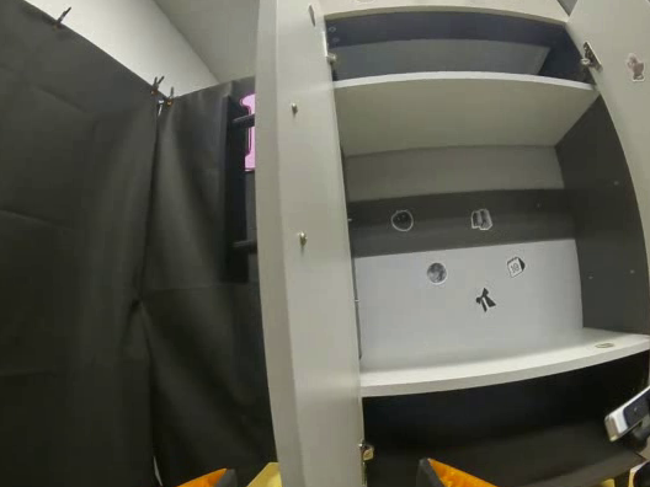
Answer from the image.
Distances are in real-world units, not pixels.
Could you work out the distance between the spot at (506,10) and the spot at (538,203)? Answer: 17.8 inches
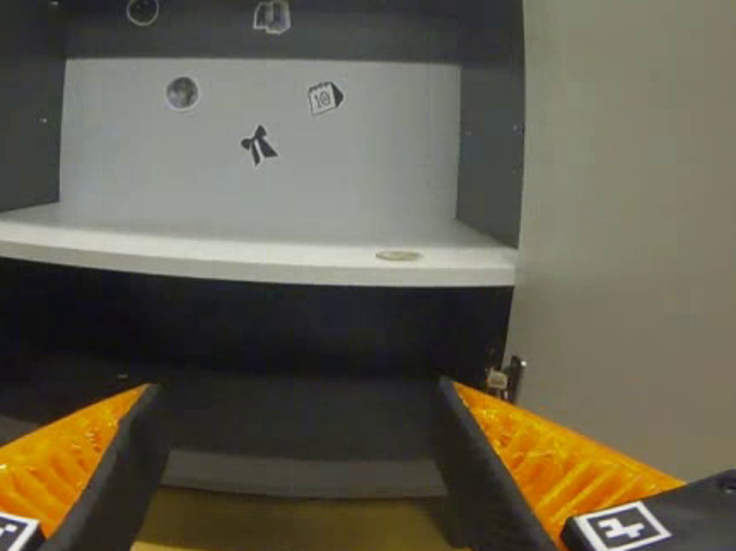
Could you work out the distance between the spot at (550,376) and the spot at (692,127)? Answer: 7.4 inches
